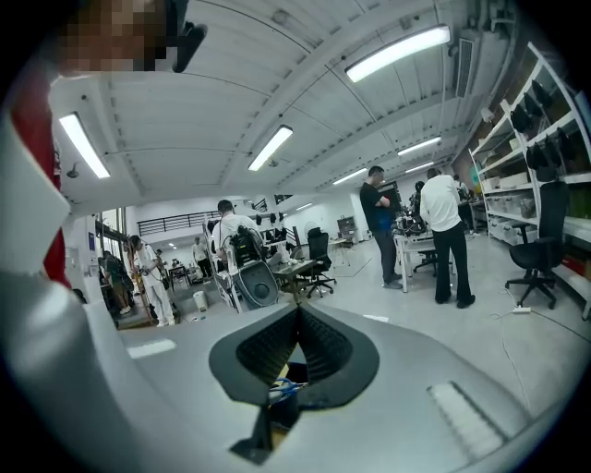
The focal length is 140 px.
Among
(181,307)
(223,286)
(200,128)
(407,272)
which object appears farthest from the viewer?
(181,307)

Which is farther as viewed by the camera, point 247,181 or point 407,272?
point 247,181

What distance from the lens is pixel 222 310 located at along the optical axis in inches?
90.22

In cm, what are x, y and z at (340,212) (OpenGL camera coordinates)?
(152.4, 78.1, -475.3)

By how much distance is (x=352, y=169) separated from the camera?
13.793 feet

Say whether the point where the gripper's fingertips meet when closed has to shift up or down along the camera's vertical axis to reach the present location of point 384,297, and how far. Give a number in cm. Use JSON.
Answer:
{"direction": "down", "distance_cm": 77.9}

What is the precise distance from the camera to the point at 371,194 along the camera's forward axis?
154.1cm

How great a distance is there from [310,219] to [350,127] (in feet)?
11.57

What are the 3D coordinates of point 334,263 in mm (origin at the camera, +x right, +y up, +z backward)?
(1024, -807, -3667)

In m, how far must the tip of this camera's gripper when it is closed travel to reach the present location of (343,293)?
2.21

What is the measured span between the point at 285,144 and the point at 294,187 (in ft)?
6.62

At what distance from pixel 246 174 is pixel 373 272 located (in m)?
3.58

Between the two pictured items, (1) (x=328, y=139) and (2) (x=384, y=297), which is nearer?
(2) (x=384, y=297)

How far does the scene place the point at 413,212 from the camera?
1.46 metres

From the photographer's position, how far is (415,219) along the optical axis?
52.70 inches

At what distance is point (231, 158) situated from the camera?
2.36m

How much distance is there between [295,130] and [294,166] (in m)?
1.38

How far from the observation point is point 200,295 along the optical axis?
94.21 inches

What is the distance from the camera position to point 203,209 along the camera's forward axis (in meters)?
4.91

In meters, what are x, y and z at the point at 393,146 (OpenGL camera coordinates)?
(2.626, 2.383, -2.957)

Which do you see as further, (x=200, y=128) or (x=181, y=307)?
(x=181, y=307)

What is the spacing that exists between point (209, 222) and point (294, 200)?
113.12 inches

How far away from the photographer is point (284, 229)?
3.64 m

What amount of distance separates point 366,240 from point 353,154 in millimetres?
3295

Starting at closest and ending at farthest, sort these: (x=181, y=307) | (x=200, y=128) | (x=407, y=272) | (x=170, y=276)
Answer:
1. (x=200, y=128)
2. (x=407, y=272)
3. (x=181, y=307)
4. (x=170, y=276)

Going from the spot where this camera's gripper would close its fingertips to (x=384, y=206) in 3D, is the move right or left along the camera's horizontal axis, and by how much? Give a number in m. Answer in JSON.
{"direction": "right", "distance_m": 1.089}

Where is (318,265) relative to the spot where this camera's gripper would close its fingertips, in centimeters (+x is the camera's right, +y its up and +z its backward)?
(34.8, -45.7, -209.9)
